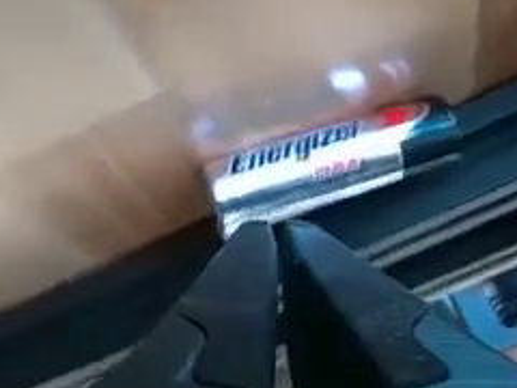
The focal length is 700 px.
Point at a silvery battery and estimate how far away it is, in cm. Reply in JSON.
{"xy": [332, 162], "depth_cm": 13.0}
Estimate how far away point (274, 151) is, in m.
0.132
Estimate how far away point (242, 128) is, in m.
0.130
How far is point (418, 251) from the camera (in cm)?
15.0
